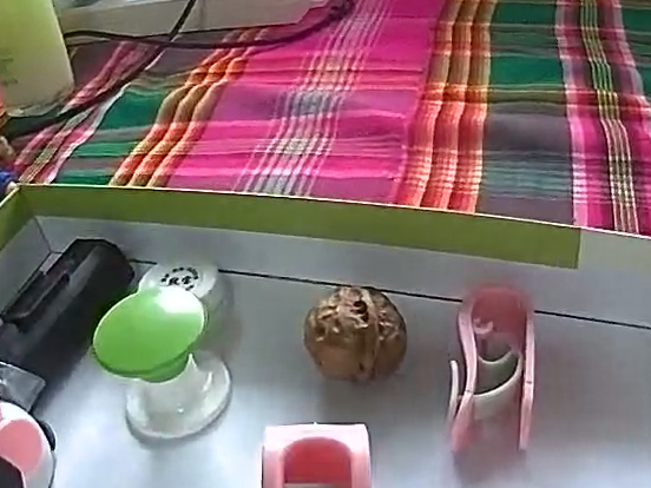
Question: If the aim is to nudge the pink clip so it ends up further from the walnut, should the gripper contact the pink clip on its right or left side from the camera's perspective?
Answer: left

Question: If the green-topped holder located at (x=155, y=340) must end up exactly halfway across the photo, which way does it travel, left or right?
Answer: right

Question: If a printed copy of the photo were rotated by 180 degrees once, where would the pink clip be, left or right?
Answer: left

